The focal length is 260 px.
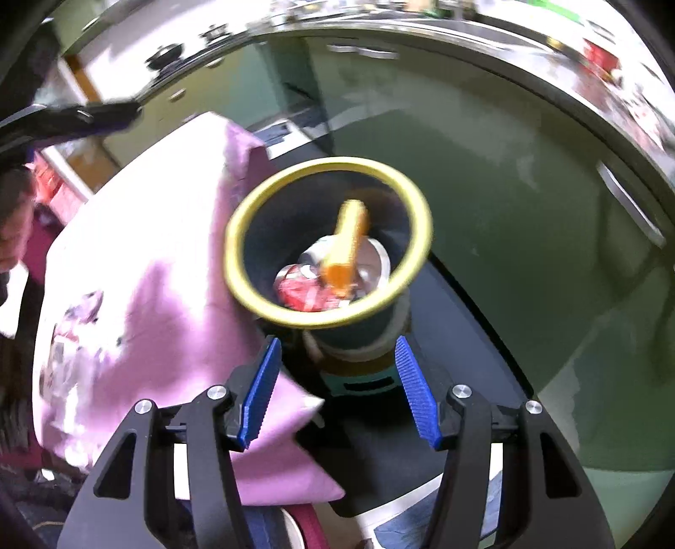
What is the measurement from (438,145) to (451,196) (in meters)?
0.139

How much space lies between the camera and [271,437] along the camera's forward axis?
0.189 metres

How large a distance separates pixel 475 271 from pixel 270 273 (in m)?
0.585

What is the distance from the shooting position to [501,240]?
501 mm

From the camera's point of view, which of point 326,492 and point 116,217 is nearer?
point 326,492

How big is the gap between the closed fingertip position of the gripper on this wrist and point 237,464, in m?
0.135

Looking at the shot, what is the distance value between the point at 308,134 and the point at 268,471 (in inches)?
66.27

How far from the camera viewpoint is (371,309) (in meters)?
0.221

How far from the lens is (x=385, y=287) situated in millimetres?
226

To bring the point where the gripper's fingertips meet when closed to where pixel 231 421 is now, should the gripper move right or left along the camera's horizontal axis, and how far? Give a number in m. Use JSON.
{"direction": "left", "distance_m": 0.032}

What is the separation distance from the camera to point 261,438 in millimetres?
180

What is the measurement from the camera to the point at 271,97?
1.535 metres

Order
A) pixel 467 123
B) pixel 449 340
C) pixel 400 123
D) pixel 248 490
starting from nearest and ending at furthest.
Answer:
pixel 248 490, pixel 467 123, pixel 400 123, pixel 449 340

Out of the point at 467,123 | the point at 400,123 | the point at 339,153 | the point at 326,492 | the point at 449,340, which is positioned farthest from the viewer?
the point at 339,153

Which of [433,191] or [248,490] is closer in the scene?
[248,490]

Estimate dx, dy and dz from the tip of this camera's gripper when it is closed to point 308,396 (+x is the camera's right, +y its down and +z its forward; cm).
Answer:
(-3.0, 8.6, 12.1)

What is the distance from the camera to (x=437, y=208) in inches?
27.43

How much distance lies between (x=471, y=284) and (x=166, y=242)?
78.2 centimetres

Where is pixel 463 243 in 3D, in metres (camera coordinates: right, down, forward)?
(0.359, -0.099, 0.670)

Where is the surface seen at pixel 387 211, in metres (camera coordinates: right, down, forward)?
(0.068, -0.089, 0.330)

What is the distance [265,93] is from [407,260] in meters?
1.915

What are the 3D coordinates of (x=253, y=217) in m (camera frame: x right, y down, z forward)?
(-0.108, -0.081, 0.322)

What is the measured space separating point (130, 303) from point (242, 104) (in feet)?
6.045

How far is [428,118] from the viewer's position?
486 millimetres

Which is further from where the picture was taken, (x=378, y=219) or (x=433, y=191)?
(x=433, y=191)

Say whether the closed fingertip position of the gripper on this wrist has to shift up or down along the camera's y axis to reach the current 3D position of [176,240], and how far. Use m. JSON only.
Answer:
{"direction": "up", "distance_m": 0.079}

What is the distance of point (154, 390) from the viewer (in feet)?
0.567
